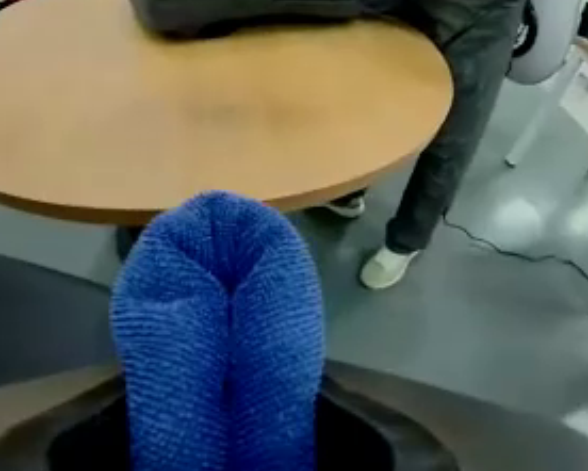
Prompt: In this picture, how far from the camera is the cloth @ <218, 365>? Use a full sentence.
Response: The estimated depth of the cloth @ <218, 365> from the camera is 75 millimeters.

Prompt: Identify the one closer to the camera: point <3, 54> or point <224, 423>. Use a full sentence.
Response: In this photo, of point <3, 54> and point <224, 423>, the one closer to the camera is point <224, 423>.

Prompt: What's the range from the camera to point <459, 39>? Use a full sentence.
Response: The camera is separated from point <459, 39> by 568 millimeters.

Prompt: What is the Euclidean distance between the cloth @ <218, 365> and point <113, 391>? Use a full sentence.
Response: As the crow flies, the cloth @ <218, 365> to point <113, 391> is 25 millimeters.

